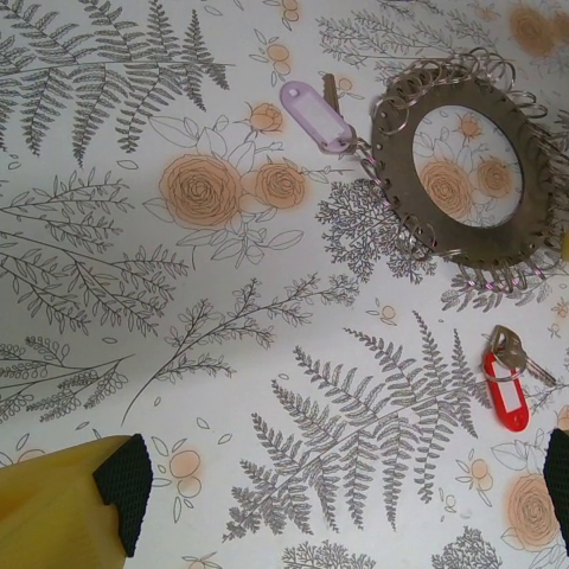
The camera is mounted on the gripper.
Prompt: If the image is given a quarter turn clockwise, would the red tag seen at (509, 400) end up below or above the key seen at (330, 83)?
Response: below

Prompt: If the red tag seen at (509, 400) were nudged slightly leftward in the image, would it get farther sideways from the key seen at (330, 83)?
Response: no

